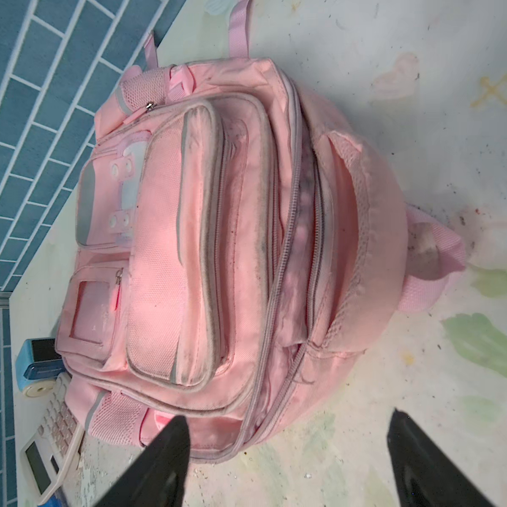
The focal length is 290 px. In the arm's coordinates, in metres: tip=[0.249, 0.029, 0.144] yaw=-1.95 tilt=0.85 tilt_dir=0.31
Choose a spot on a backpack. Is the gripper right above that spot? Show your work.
Backpack: at (245, 275)
Going straight down, the gripper lands at: (394, 365)
Offset right in the picture ~ -0.078 m
Offset up in the picture ~ 0.058 m
Picture right, in the arm's axes = (cos(yaw), sin(yaw)) = (cos(-1.95), sin(-1.95)) = (-0.370, -0.929)
Picture up, in the arm's axes = (-sin(yaw), cos(yaw)) = (0.929, -0.370)
Move = offset right * picture right + offset up * picture up = -0.078 * (-0.370, -0.929) + 0.058 * (0.929, -0.370) = (0.083, 0.051) m
Target = tip + move = (0.249, 0.029) + (0.083, 0.051) = (0.332, 0.080) m
Distance to move = sqrt(0.083**2 + 0.051**2) = 0.097 m
Lined up (within 0.02 m)? 0.097 >= 0.02, so no
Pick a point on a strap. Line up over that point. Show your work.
Strap: at (422, 291)
Going straight down, the gripper lands at: (394, 365)
Offset right in the picture ~ 0.023 m
Offset up in the picture ~ 0.049 m
Picture right, in the arm's axes = (cos(yaw), sin(yaw)) = (cos(-1.95), sin(-1.95)) = (-0.370, -0.929)
Picture up, in the arm's axes = (-sin(yaw), cos(yaw)) = (0.929, -0.370)
Move = offset right * picture right + offset up * picture up = 0.023 * (-0.370, -0.929) + 0.049 * (0.929, -0.370) = (0.037, -0.039) m
Target = tip + move = (0.249, 0.029) + (0.037, -0.039) = (0.286, -0.010) m
Distance to move = sqrt(0.037**2 + (-0.039)**2) = 0.054 m
Lined up before the move (within 0.02 m)? 0.054 >= 0.02, so no
